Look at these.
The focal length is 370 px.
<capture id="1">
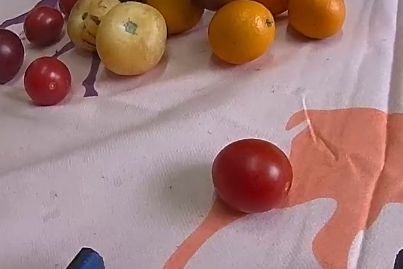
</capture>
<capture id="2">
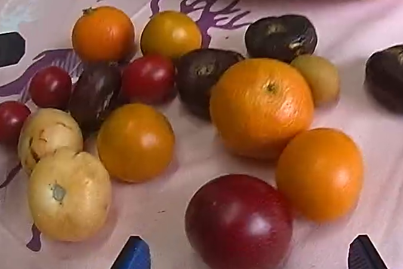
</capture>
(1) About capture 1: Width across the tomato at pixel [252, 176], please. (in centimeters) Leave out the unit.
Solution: 3.0
